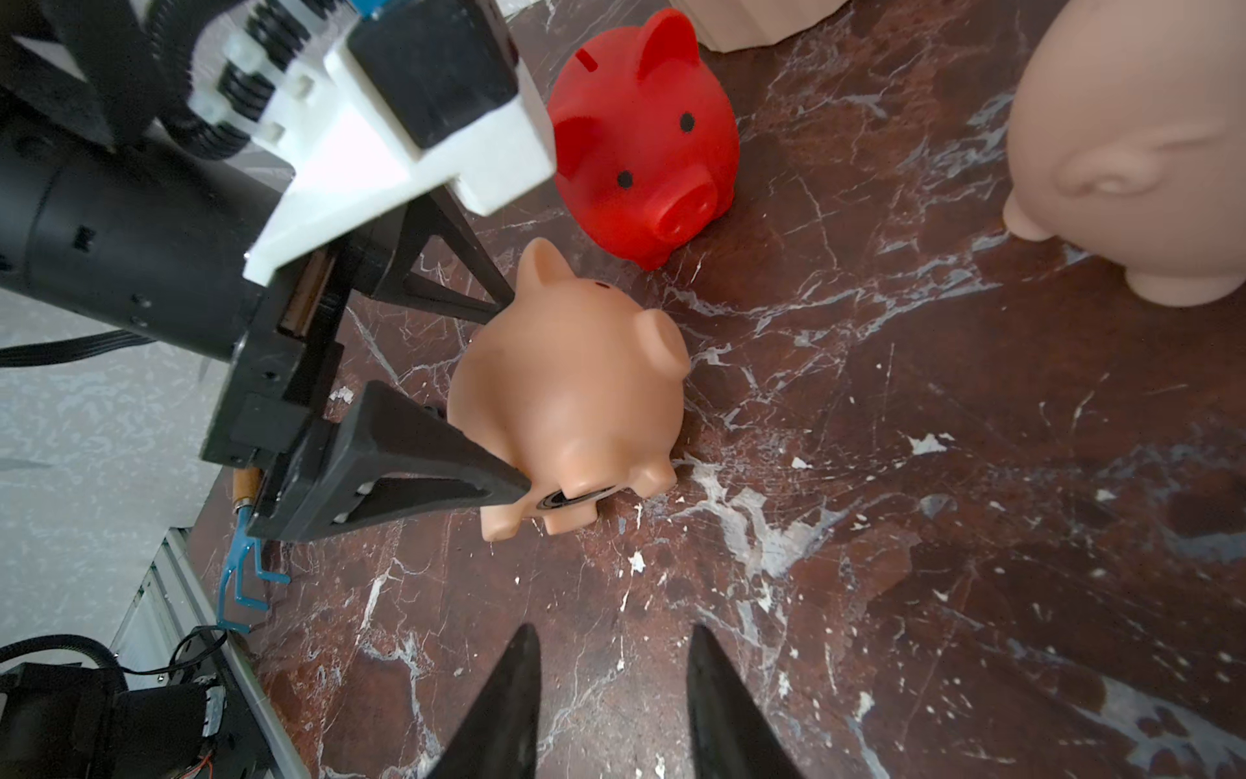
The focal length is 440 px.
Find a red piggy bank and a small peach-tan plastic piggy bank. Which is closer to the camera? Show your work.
Red piggy bank: pixel (646, 139), depth ≈ 20.4 cm
Small peach-tan plastic piggy bank: pixel (568, 377), depth ≈ 17.5 cm
Depths: 17.5 < 20.4
Closer to the camera: small peach-tan plastic piggy bank
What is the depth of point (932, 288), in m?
0.202
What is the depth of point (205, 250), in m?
0.123
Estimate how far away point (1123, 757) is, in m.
0.134
